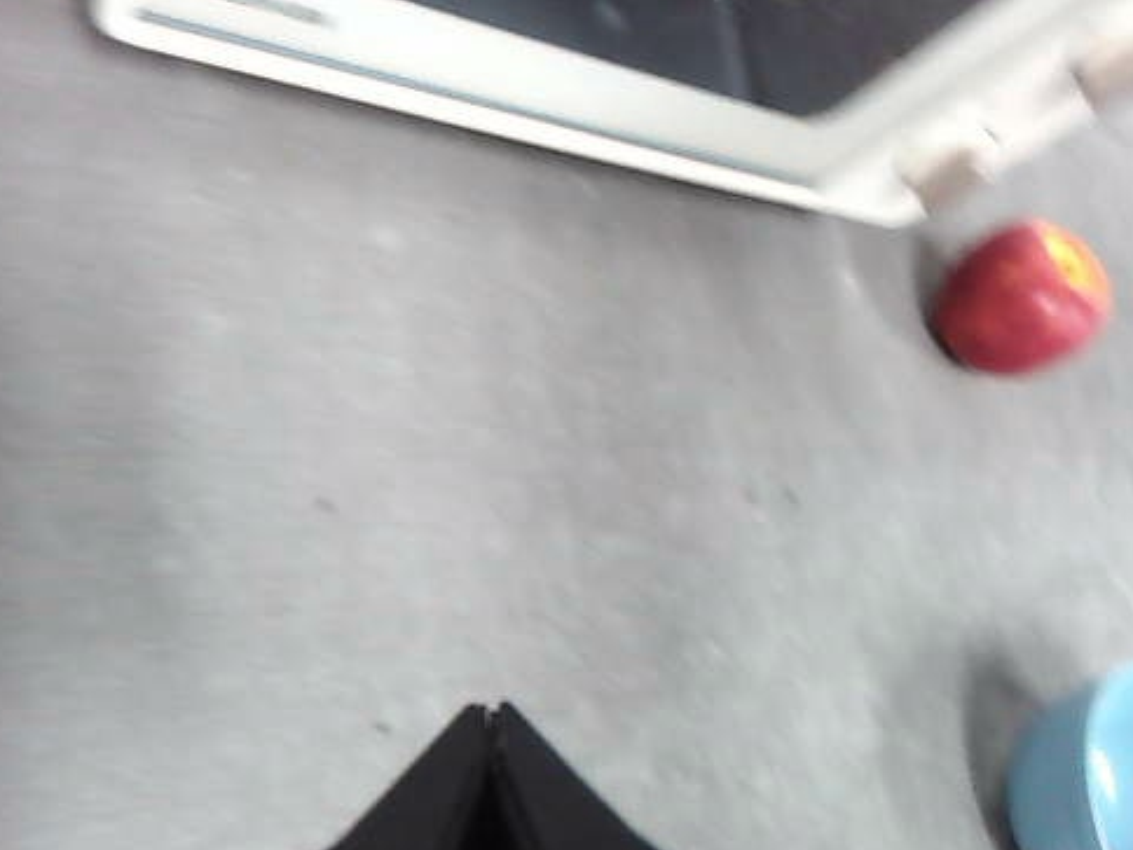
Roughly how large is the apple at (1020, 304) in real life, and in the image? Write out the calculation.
True span ≈ 7.1 cm
Opposite edges: (974, 243), (1064, 360)
Span in pixels = √((1064 - 974)² + (360 - 243)²) = 148 px
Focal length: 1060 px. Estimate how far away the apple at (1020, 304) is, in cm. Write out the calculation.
Distance from the camera = focal length · true span / span in pixels = 1060 · 7.1 / 148 = 50.9 cm
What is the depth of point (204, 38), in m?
0.324
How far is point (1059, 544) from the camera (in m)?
0.554
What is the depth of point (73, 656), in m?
0.289
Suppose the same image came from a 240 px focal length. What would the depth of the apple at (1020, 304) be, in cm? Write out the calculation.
Distance from the camera = focal length · true span / span in pixels = 240 · 7.1 / 148 = 11.5 cm
